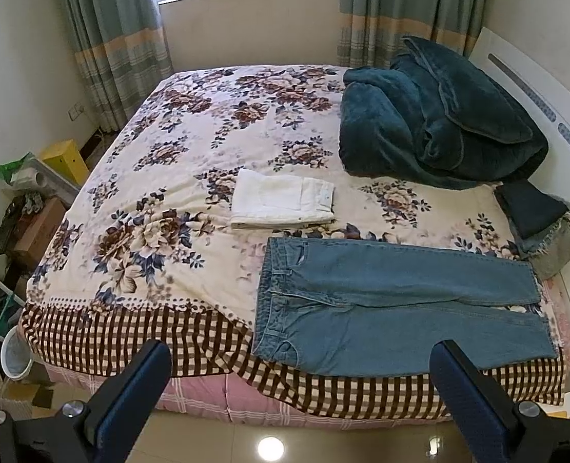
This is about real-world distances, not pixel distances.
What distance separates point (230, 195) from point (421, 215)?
59.9 cm

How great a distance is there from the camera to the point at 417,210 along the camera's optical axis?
791 millimetres

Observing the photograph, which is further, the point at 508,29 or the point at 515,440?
the point at 508,29

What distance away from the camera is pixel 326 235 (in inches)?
28.95

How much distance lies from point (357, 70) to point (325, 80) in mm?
201

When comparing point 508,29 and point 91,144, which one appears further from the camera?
point 91,144

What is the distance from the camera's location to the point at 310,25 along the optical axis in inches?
65.45

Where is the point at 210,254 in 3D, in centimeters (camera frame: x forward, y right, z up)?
(88.3, -21.2, -6.3)

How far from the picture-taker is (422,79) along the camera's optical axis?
3.536 ft

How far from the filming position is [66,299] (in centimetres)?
80.1

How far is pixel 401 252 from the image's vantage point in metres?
0.66

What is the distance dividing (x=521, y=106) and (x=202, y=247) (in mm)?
1420

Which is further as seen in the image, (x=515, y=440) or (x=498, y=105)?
(x=498, y=105)

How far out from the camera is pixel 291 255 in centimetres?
66.1

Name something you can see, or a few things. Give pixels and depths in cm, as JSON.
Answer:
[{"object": "dark green blanket", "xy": [435, 127], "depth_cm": 89.5}]

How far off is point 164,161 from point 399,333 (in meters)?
1.06

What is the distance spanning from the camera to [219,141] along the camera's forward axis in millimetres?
1231

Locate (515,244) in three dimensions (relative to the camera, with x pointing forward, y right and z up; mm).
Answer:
(713, 643, -28)
